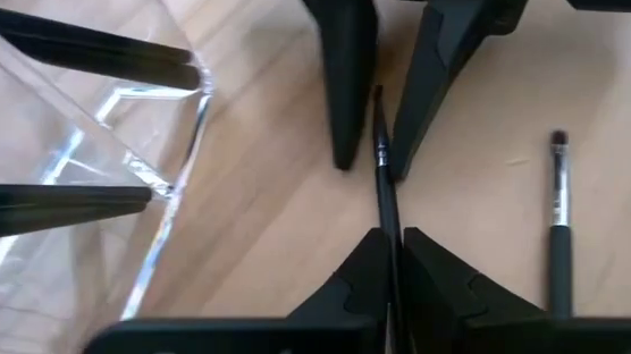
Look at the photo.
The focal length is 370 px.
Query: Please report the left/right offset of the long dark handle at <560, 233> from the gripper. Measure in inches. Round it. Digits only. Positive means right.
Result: 2
